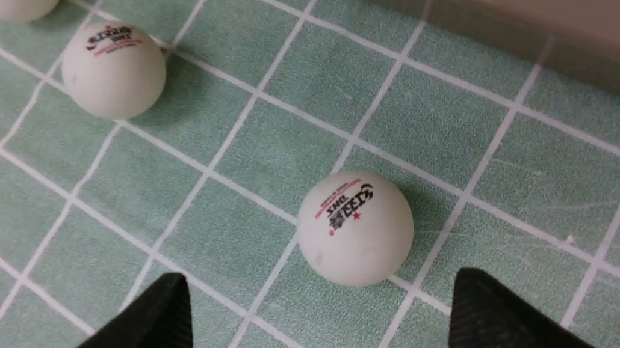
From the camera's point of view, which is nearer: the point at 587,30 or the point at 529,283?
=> the point at 587,30
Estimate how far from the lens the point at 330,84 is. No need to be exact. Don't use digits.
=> two hundred twenty-six millimetres
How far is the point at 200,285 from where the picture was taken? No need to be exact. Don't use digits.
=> two hundred fourteen millimetres
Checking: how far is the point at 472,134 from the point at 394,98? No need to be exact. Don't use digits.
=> thirty-three millimetres
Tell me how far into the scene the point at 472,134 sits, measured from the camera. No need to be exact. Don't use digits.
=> two hundred nine millimetres
